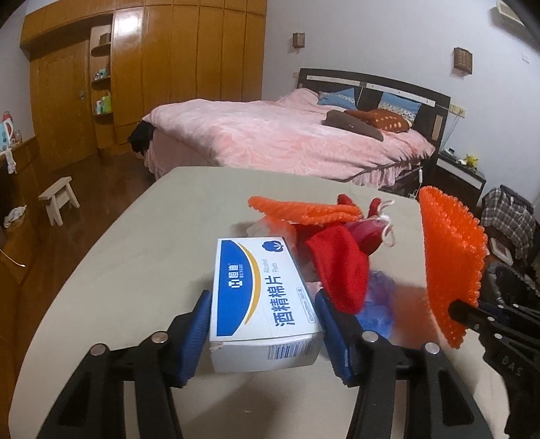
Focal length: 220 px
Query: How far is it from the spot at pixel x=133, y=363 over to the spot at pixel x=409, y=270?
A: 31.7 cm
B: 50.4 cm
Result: A
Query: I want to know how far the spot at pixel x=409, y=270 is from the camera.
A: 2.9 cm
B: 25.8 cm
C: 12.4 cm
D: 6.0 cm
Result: B
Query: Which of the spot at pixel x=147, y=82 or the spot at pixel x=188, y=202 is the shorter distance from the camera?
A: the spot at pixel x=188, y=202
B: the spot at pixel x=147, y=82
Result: A
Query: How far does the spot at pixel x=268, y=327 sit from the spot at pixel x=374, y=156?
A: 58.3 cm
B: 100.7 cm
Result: B
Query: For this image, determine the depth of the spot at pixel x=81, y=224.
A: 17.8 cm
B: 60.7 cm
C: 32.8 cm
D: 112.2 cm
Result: D
